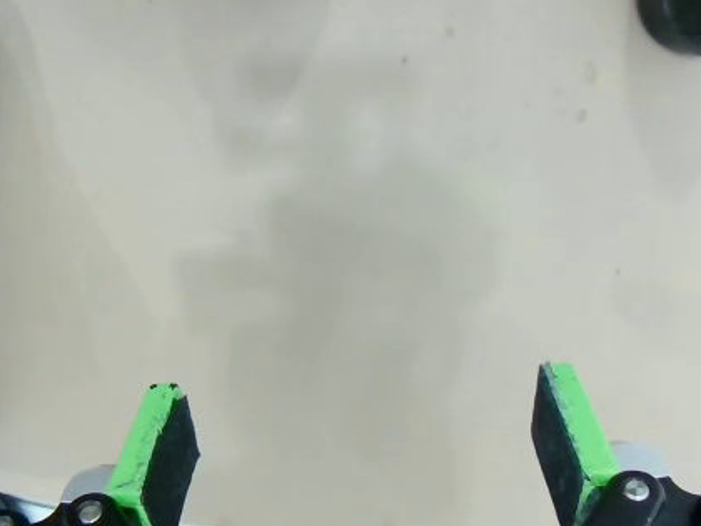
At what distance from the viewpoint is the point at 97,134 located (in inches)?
10.95

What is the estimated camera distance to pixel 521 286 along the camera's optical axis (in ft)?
1.023

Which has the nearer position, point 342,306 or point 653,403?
point 342,306

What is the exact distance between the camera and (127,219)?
0.949 feet

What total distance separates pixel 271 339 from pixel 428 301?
8.3 cm

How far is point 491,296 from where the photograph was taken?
312mm

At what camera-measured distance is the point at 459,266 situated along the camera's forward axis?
30.7 centimetres

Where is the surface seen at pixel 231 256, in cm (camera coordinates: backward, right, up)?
(-29.7, -5.9, 0.3)

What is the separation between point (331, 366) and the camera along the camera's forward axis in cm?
31.5

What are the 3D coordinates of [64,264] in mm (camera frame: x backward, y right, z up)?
(-292, -149, -1)

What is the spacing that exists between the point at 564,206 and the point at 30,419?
32.3 centimetres

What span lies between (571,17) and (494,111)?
66mm

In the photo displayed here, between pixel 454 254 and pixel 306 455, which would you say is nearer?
pixel 454 254

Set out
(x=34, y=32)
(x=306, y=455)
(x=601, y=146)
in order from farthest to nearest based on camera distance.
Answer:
(x=306, y=455), (x=601, y=146), (x=34, y=32)

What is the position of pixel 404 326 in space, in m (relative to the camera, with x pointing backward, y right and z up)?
(-0.312, 0.028, -0.033)

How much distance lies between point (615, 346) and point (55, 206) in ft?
1.037

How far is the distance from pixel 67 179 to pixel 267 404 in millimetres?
158

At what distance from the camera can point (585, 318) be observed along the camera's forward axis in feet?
1.046

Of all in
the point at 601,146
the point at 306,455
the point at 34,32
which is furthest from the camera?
the point at 306,455

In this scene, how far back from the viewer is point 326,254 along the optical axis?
0.986 ft

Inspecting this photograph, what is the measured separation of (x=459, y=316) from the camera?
0.313 meters
